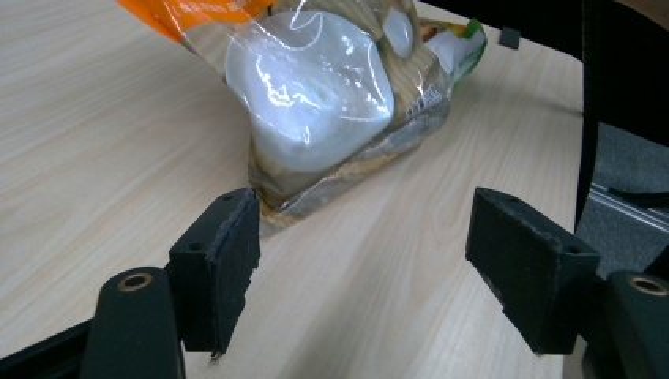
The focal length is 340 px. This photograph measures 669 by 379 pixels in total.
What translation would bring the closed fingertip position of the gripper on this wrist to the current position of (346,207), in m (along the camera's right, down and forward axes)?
(-0.003, 0.003, 0.081)

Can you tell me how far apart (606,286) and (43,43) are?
355 millimetres

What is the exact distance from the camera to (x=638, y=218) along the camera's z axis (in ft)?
3.626

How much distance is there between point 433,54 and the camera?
21.4 centimetres

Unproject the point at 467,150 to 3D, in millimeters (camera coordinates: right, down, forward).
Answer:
(94, -27, 241)

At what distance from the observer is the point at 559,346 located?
0.073 m

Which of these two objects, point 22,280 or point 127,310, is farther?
point 22,280

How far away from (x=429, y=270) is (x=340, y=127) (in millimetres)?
86

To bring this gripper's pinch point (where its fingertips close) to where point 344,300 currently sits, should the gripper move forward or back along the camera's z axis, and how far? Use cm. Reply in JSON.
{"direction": "forward", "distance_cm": 4.6}

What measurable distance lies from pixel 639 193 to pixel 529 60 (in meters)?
1.143

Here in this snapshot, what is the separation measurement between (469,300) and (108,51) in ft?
0.994

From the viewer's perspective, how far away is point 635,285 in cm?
6.4

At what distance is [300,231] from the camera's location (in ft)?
0.593

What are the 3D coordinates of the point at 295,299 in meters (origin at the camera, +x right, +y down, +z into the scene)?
(-0.018, 0.050, 0.157)

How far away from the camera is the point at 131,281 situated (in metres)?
0.067

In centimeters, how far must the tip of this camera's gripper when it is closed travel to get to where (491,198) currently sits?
3.9

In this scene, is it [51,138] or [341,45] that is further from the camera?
[51,138]

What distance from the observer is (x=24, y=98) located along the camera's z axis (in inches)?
8.51

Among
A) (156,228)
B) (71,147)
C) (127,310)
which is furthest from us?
(71,147)

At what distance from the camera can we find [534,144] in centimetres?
25.6

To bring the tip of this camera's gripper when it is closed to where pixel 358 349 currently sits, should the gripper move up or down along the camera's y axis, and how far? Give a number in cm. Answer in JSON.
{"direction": "down", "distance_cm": 6.1}

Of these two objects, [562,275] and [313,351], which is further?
[313,351]

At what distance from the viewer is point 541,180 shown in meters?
0.231

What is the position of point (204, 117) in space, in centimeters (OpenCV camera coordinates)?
(-8.7, -4.8, 22.7)

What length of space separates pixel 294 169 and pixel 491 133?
0.556 ft

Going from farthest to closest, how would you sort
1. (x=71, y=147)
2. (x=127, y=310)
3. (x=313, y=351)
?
1. (x=71, y=147)
2. (x=313, y=351)
3. (x=127, y=310)
